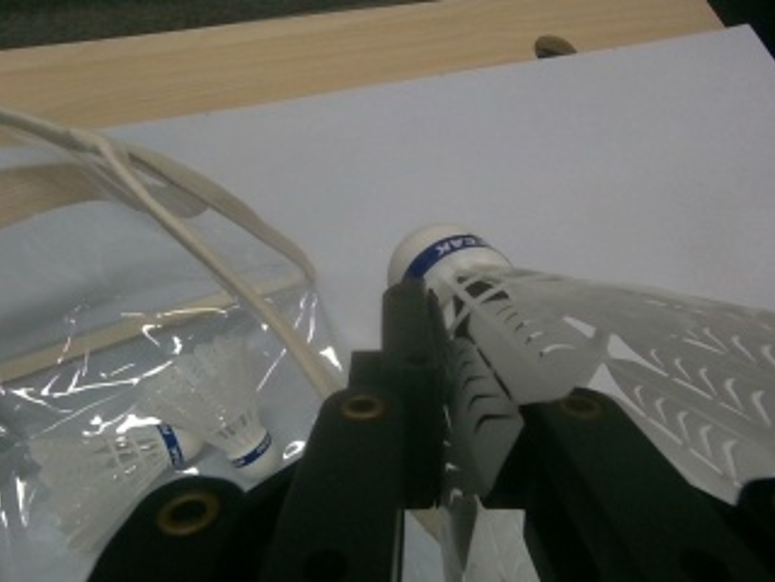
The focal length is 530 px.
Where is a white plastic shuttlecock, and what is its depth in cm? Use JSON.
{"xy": [199, 394], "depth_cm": 29.8}
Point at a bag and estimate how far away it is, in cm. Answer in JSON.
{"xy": [95, 270], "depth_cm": 33.6}
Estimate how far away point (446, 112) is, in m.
0.445
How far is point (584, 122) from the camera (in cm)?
47.8
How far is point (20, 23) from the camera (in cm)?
111.5
